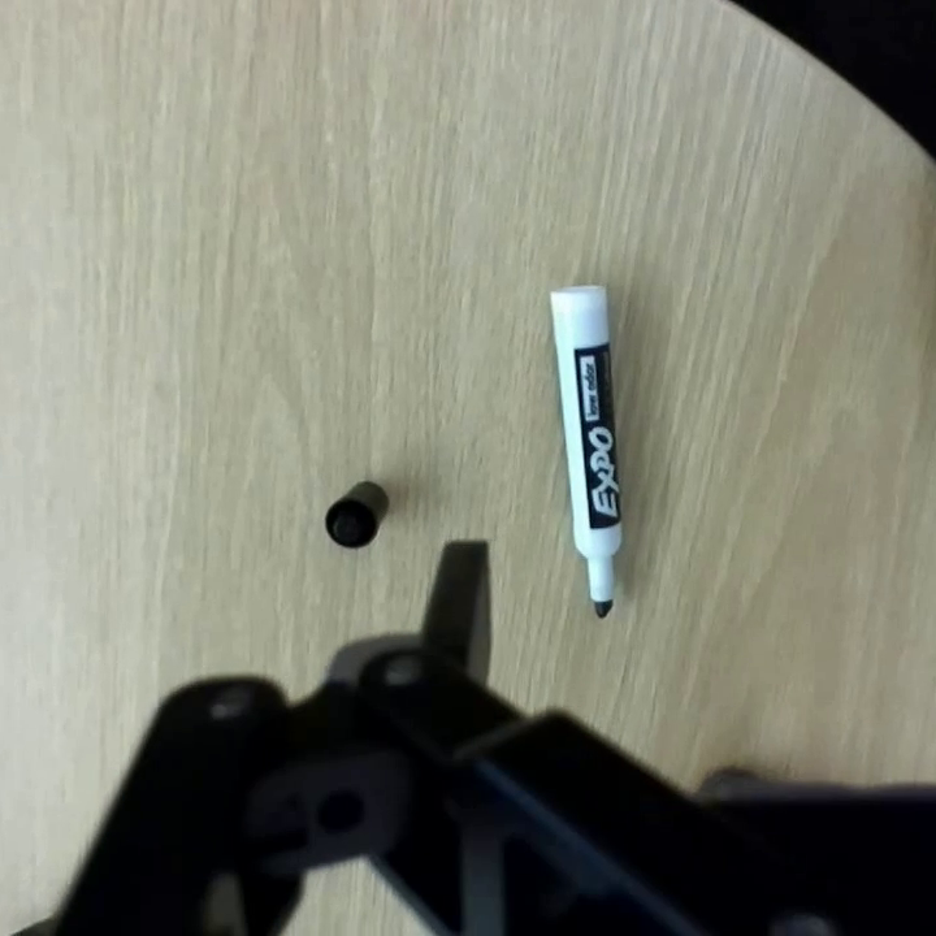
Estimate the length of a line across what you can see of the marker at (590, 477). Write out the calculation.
Physical size: about 12.2 cm
Endpoints: (578, 286), (600, 617)
Size in the image = sqrt((600 - 578)^2 + (617 - 286)^2) = 332 px
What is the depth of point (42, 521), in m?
0.361
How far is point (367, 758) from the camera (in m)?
0.110
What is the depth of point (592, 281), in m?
0.323
